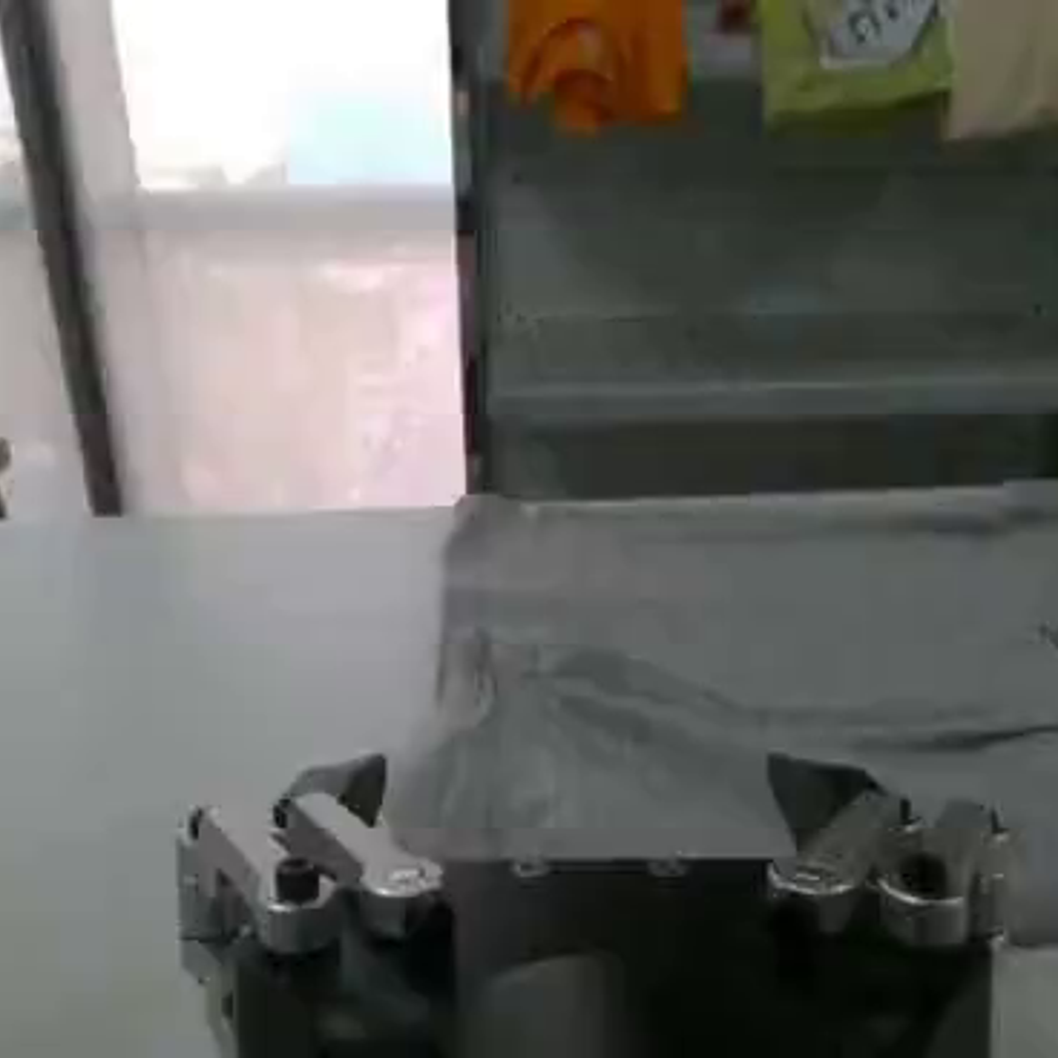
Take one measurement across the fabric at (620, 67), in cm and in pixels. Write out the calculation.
True size: about 18.1 cm
Edge pixels: (507, 67), (685, 67)
Size in the image = 685 - 507 = 178 px
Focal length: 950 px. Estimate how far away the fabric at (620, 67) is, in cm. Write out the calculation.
Depth = focal length * true size / size in the image = 950 * 18.1 / 178 = 96.6 cm
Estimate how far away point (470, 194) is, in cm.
133.6
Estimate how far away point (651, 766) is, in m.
0.32
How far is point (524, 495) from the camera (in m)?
1.48
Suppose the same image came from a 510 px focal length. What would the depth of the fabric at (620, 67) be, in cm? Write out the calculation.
Depth = focal length * true size / size in the image = 510 * 18.1 / 178 = 51.9 cm
